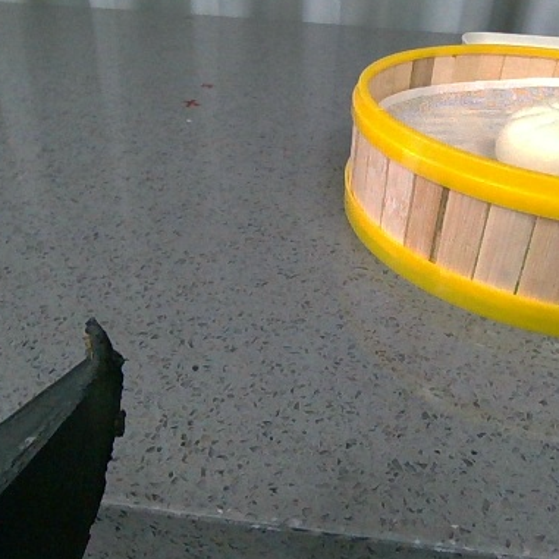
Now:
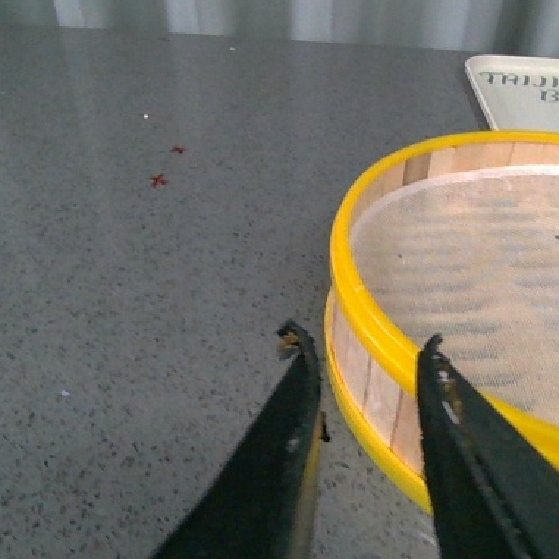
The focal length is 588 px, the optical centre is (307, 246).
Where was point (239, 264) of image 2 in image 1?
[267, 155]
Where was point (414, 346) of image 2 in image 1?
[424, 136]
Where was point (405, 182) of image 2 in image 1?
[412, 85]
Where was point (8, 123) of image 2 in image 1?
[52, 67]
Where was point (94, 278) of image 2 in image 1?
[141, 159]
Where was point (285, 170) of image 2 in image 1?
[303, 102]
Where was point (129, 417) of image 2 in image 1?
[181, 236]
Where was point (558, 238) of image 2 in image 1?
hidden
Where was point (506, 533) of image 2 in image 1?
on the gripper
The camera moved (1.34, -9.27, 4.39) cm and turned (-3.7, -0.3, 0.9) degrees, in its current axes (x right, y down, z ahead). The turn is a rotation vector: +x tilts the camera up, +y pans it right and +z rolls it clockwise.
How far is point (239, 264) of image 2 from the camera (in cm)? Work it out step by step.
Same point in image 1: (267, 155)
Lens distortion: small
Corrected for the turn = (267, 155) rotated by (3.7, 0.3, -0.9) degrees = (268, 116)
Shift in y = 116 - 264 = -148 px
Pixels from centre = 116 - 246 = -130 px
Depth = (focal length × move down - pixels from centre × move ahead) / shift = (588 × (-9.27) - (-130) × 4.39) / (-148) = (-5450.76 - (-570.7)) / (-148) = -4880.06 / (-148) = 33.0 cm
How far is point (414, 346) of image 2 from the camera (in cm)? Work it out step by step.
Same point in image 1: (424, 136)
Lens distortion: small
Corrected for the turn = (424, 136) rotated by (3.7, 0.3, -0.9) degrees = (427, 94)
Shift in y = 94 - 346 = -252 px
Pixels from centre = 94 - 246 = -152 px
Depth = (focal length × move down - pixels from centre × move ahead) / shift = (588 × (-9.27) - (-152) × 4.39) / (-252) = (-5450.76 - (-667.28)) / (-252) = -4783.48 / (-252) = 19.0 cm
